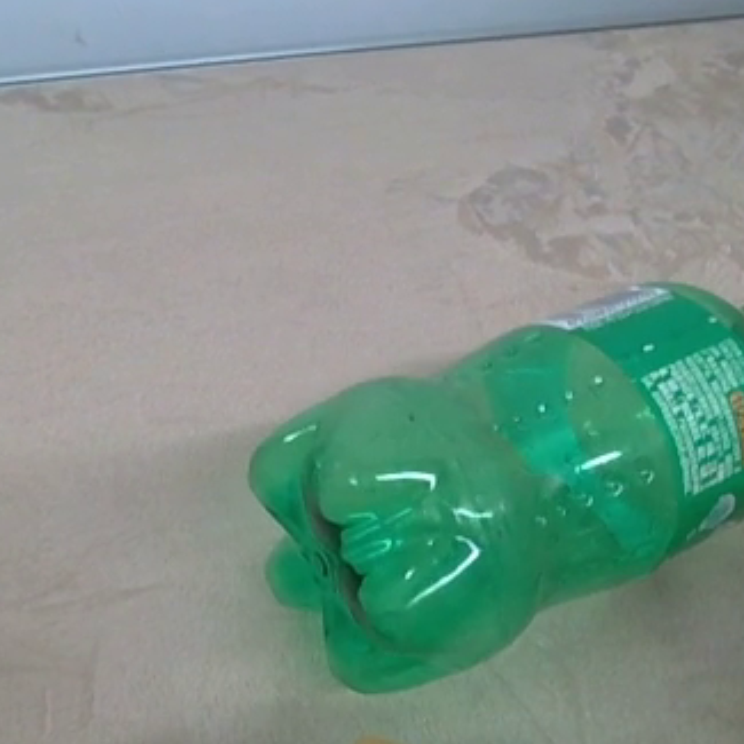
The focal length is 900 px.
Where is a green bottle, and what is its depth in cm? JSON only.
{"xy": [550, 481], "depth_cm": 16.7}
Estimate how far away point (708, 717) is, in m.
0.194
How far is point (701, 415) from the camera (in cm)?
17.7
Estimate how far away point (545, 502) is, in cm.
16.7
